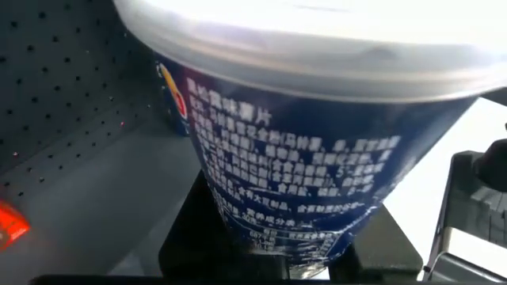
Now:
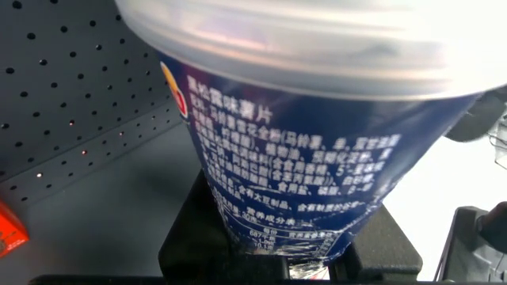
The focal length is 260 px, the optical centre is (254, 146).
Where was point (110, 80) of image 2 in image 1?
[78, 70]
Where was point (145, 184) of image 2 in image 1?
[134, 169]
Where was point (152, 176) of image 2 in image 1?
[140, 161]
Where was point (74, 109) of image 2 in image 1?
[48, 102]
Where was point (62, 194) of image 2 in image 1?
[57, 186]
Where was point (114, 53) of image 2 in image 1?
[75, 43]
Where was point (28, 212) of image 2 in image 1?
[27, 206]
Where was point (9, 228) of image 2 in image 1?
[9, 218]
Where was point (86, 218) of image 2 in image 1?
[82, 206]
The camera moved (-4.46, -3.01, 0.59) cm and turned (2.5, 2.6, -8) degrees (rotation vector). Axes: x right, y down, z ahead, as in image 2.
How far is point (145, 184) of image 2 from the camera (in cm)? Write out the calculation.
Same point in image 1: (134, 169)
Lens distortion: small
Corrected for the turn = (134, 169) rotated by (-2.5, -2.6, 8) degrees = (116, 163)
Parallax in x = 116 - 145 = -29 px
Pixels from centre = 116 - 254 = -138 px
Depth = (focal length × move right - pixels from centre × move ahead) / parallax = (260 × (-4.46) - (-138) × 0.59) / (-29) = (-1159.6 - (-81.42)) / (-29) = -1078.18 / (-29) = 37.2 cm
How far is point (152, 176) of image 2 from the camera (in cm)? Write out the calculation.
Same point in image 1: (140, 161)
Lens distortion: small
Corrected for the turn = (140, 161) rotated by (-2.5, -2.6, 8) degrees = (124, 156)
Parallax in x = 124 - 152 = -28 px
Pixels from centre = 124 - 254 = -130 px
Depth = (focal length × move right - pixels from centre × move ahead) / parallax = (260 × (-4.46) - (-130) × 0.59) / (-28) = (-1159.6 - (-76.7)) / (-28) = -1082.9 / (-28) = 38.7 cm
